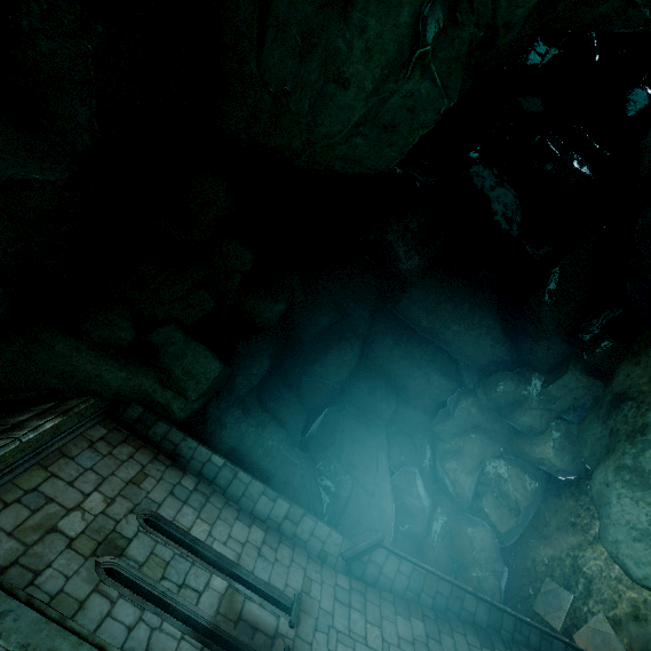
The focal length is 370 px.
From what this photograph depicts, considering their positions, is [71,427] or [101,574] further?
[71,427]

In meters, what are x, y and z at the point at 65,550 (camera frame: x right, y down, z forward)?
(-3.58, 3.11, 5.00)

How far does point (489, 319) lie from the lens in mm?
15374

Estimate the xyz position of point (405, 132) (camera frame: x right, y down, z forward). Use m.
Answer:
(1.45, -3.51, 6.68)

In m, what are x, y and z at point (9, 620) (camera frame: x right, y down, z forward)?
(-3.22, 3.02, 3.69)

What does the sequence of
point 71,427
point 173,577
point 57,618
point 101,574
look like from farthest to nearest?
point 71,427 > point 173,577 > point 101,574 > point 57,618

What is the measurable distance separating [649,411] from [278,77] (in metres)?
8.71

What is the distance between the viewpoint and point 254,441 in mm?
9028

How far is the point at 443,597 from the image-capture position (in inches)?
309

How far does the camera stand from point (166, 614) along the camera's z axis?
5047 mm

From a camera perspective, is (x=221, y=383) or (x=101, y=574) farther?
(x=221, y=383)

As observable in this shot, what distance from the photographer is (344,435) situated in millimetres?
13279

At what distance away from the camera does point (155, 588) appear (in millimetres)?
5244

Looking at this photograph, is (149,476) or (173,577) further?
(149,476)

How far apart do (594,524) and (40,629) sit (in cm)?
1445

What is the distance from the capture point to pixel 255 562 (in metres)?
6.54

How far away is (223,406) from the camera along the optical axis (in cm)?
892

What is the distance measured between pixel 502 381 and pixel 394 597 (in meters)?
9.91

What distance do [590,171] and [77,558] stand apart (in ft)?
58.8

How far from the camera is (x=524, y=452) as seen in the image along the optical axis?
14.7 metres

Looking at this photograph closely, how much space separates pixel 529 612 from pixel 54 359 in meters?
15.8

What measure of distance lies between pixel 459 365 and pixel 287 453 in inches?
393

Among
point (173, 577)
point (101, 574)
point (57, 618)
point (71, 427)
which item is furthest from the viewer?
point (71, 427)
